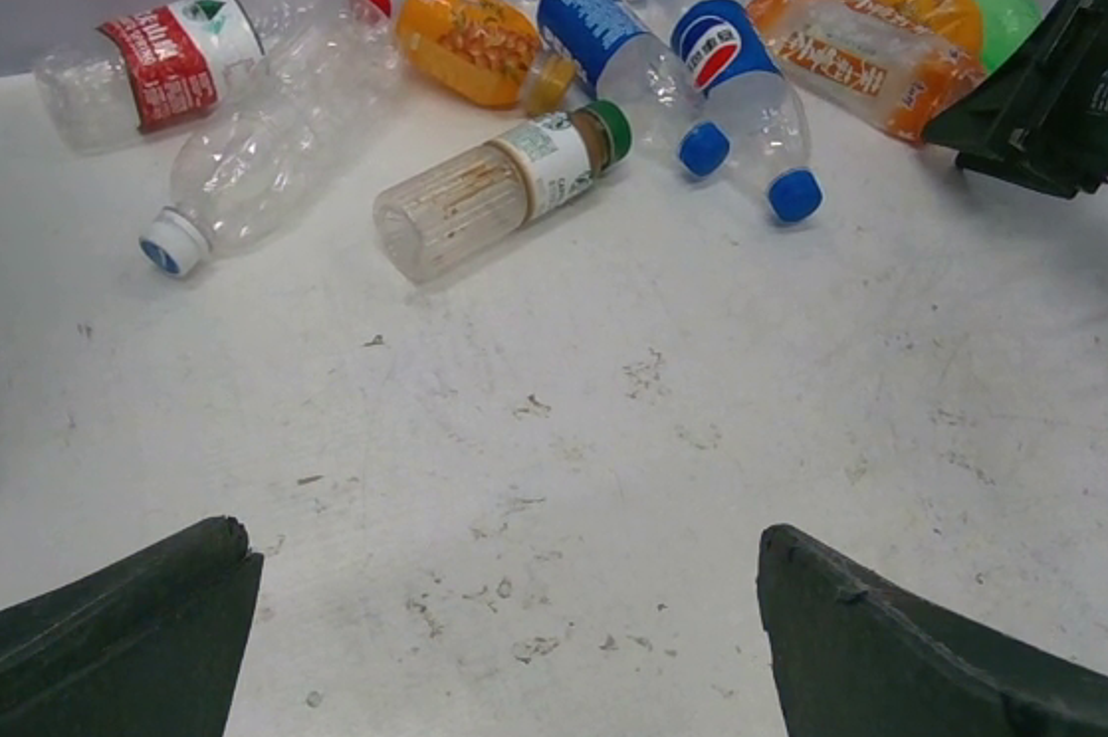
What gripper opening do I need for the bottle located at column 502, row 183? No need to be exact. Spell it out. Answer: Fifty millimetres
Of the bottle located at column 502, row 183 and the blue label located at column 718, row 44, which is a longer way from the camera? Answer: The blue label
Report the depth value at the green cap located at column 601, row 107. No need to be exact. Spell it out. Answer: Five hundred thirty millimetres
